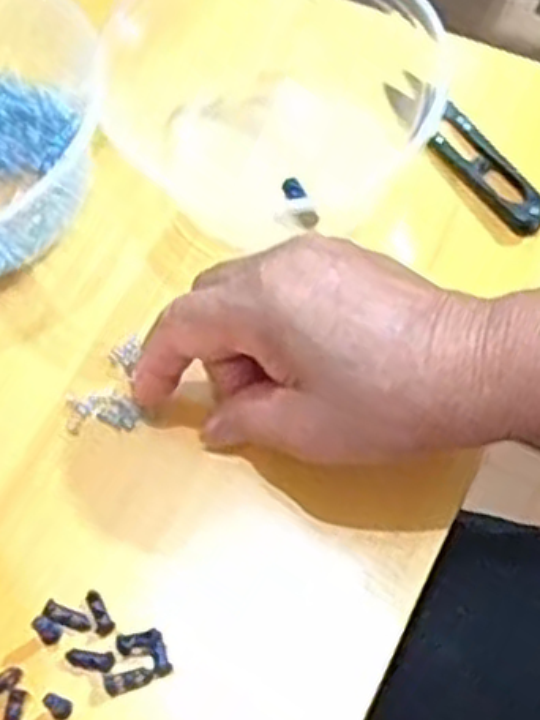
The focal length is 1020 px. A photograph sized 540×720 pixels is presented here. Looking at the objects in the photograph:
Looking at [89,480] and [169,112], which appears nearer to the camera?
[89,480]

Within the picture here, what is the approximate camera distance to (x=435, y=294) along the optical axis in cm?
34.9

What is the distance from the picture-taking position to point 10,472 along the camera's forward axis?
0.404m

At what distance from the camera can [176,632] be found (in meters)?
0.365

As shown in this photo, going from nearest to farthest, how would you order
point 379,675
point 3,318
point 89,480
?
point 379,675, point 89,480, point 3,318

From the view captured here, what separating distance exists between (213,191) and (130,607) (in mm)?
186

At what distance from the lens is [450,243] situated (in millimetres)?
503

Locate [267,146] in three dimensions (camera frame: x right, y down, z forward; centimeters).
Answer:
(0.0, -9.2, 46.9)

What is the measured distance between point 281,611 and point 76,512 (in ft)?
0.289

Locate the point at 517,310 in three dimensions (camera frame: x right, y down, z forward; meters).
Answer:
(0.082, -0.016, 0.340)

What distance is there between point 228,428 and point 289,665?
9.1 centimetres

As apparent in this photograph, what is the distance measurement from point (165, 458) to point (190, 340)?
0.057 metres

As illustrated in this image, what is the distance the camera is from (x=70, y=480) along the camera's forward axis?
1.313 ft

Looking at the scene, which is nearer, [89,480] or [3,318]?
[89,480]

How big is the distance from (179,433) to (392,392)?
105mm

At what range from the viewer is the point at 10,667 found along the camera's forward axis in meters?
0.362

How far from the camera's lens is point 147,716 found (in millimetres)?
351

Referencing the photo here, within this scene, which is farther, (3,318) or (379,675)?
(3,318)

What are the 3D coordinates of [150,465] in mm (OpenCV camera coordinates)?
(-46, 42, 399)

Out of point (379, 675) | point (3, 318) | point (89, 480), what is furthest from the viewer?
point (3, 318)

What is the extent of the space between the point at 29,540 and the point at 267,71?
9.16 inches

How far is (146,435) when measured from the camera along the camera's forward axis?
405 millimetres

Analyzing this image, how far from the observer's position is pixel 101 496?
0.396m
